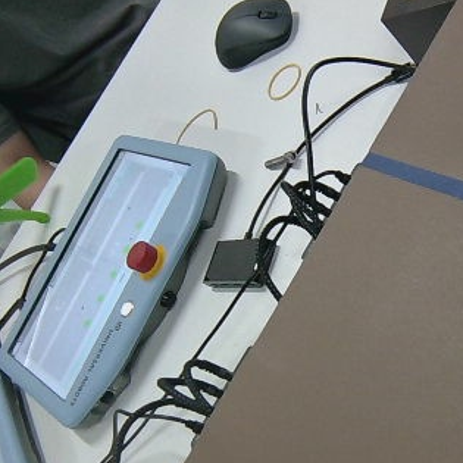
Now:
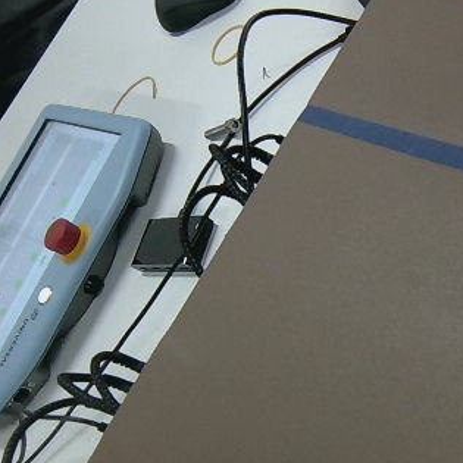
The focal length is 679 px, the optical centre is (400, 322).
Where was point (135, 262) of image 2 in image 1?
[206, 279]
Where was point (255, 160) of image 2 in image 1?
[318, 193]
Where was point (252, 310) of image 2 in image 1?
[327, 326]
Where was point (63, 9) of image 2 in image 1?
[121, 41]
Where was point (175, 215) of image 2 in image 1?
[241, 237]
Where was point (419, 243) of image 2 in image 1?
out of view
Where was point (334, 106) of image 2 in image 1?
[392, 154]
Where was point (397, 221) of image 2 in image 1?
[449, 253]
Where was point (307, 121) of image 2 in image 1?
[369, 166]
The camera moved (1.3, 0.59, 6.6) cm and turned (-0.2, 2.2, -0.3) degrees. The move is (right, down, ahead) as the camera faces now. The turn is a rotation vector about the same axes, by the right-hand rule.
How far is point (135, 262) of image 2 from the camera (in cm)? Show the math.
Match in image 1: (206, 279)
Lens distortion: small
With the camera's turn undone = (206, 279) rotated by (0.2, -2.2, 0.3) degrees = (178, 275)
Disparity in x = 178 - 135 = 43 px
Pixels from centre = 178 - 400 = -222 px
Depth = (focal length · move right - pixels from centre · move ahead) / disparity = (679 · 1.3 - (-222) · 6.6) / 43 = (882.7 - (-1465.2)) / 43 = 2347.9 / 43 = 54.6 cm
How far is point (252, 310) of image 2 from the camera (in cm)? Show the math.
Match in image 1: (327, 326)
Lens distortion: small
With the camera's turn undone = (327, 326) rotated by (0.2, -2.2, 0.3) degrees = (300, 323)
Disparity in x = 300 - 252 = 48 px
Pixels from centre = 300 - 400 = -100 px
Depth = (focal length · move right - pixels from centre · move ahead) / disparity = (679 · 1.3 - (-100) · 6.6) / 48 = (882.7 - (-660)) / 48 = 1542.7 / 48 = 32.1 cm
